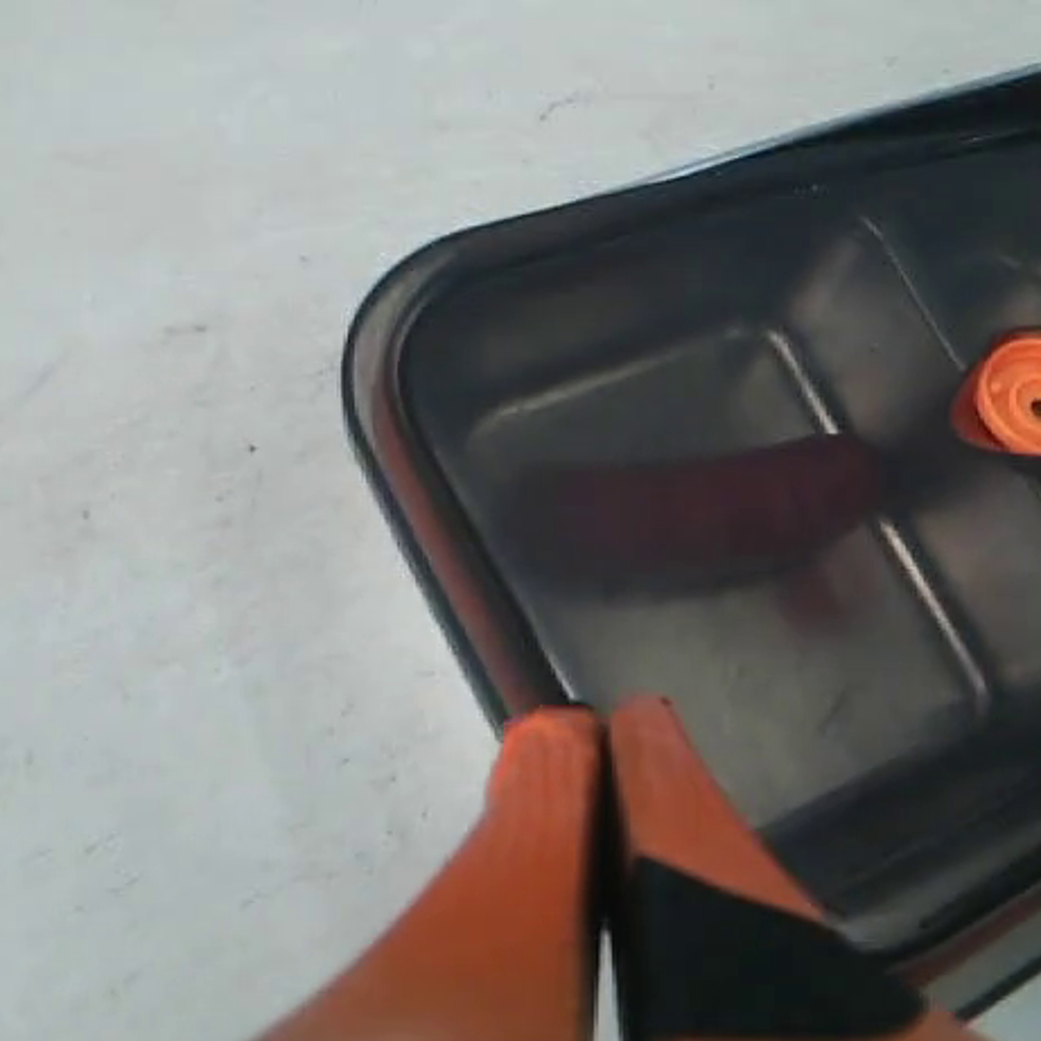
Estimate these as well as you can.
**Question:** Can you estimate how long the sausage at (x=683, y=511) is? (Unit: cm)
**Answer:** 9.2

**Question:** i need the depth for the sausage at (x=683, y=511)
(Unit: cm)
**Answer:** 25.0

